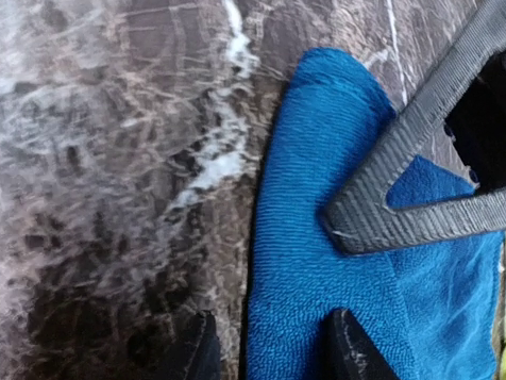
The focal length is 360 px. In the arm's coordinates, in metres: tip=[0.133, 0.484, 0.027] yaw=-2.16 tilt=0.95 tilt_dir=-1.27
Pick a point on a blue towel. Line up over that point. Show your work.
Blue towel: at (424, 300)
Where the gripper would land: (273, 326)
Gap right in the picture ≈ 0.107 m
Gap up in the picture ≈ -0.012 m (measured in the arm's xy plane; from this camera angle, the point appears above the landing spot)
Picture right, in the arm's axes = (cos(yaw), sin(yaw)) = (cos(-2.16), sin(-2.16)) = (-0.556, -0.831)
Picture up, in the arm's axes = (-sin(yaw), cos(yaw)) = (0.831, -0.556)
Move = gap right · picture right + gap up · picture up = 0.107 · (-0.556, -0.831) + (-0.012) · (0.831, -0.556) = (-0.069, -0.082) m
New position = tip + move = (0.133, 0.484) + (-0.069, -0.082) = (0.064, 0.402) m
Distance to move = √((-0.069)² + (-0.082)²) = 0.107 m
Lined up to begin with (within 0.02 m)? 0.107 ≥ 0.02, so no
